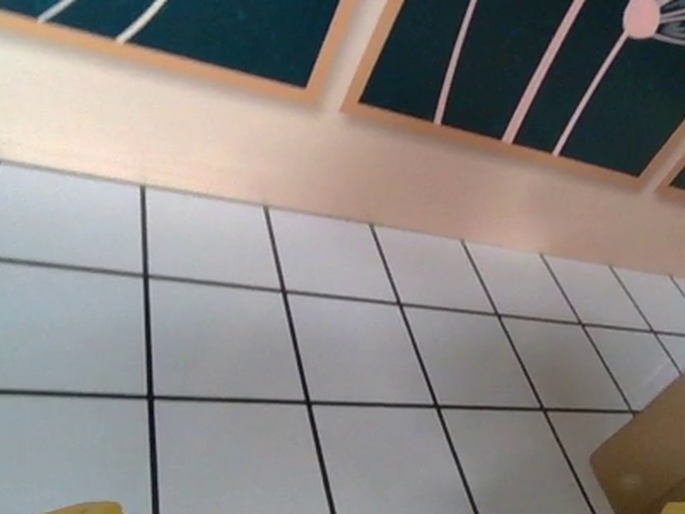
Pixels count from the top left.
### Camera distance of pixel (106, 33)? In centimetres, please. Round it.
approx. 45 cm

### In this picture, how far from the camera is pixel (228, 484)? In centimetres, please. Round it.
approx. 38 cm

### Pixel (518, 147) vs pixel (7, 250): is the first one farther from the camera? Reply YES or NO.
YES

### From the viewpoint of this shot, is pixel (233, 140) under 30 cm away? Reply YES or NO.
NO

